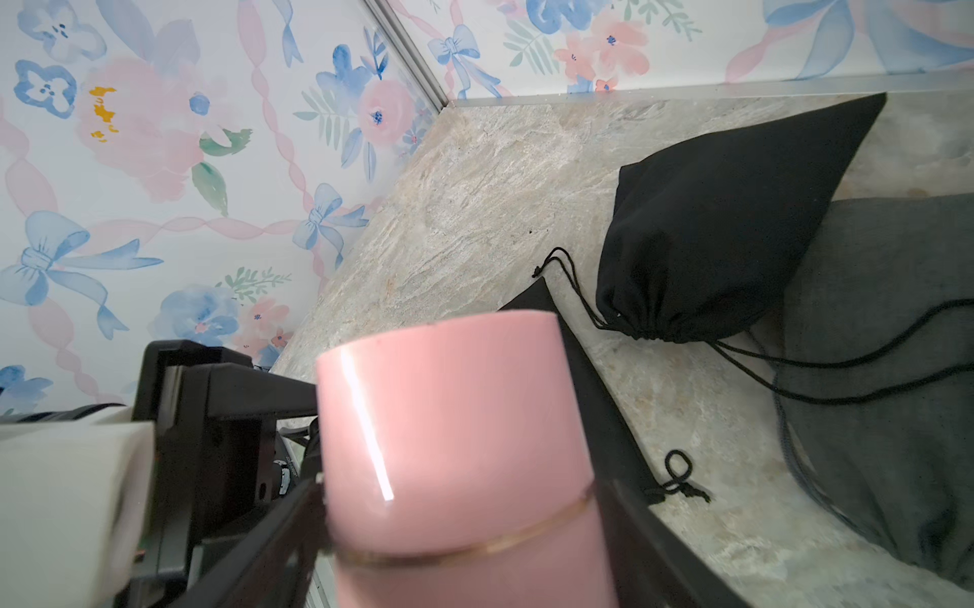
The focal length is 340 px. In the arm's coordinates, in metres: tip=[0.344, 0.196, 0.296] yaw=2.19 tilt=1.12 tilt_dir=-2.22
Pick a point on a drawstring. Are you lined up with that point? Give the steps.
Drawstring: at (677, 484)
Where the gripper would land if it went straight down: (467, 498)
Gap right in the image ≈ 0.044 m
Gap up in the image ≈ 0.030 m
Image right, in the arm's axes = (cos(yaw), sin(yaw)) = (cos(2.19), sin(2.19)) = (-0.580, 0.814)
Image up, in the arm's axes = (-sin(yaw), cos(yaw)) = (-0.814, -0.580)
Move = gap right × image right + gap up × image up = 0.044 × (-0.580, 0.814) + 0.030 × (-0.814, -0.580) = (-0.050, 0.018) m
New position = tip + move = (0.344, 0.196) + (-0.050, 0.018) = (0.294, 0.214) m
Length of the move = √((-0.050)² + 0.018²) = 0.053 m
Lined up (within 0.02 m)? 0.053 ≥ 0.02, so no
